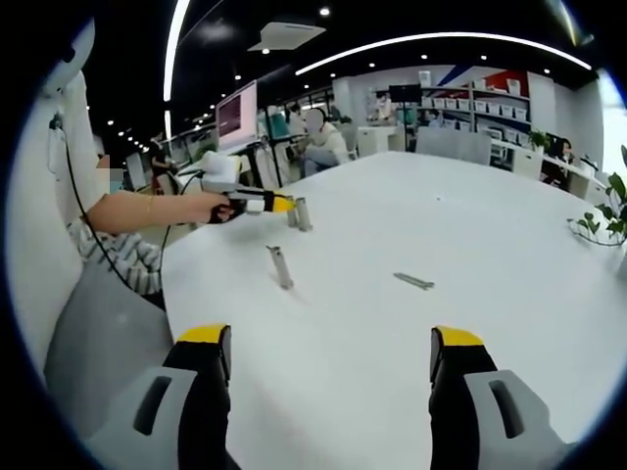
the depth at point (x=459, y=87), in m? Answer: 3.118 metres.
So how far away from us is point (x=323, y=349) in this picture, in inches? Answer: 7.6 inches.
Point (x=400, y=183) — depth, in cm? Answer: 58.0 centimetres.
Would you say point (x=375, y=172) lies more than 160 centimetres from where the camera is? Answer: No.
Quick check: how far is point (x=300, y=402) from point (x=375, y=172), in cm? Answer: 70.6 centimetres.
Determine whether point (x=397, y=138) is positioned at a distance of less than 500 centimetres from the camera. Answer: Yes.
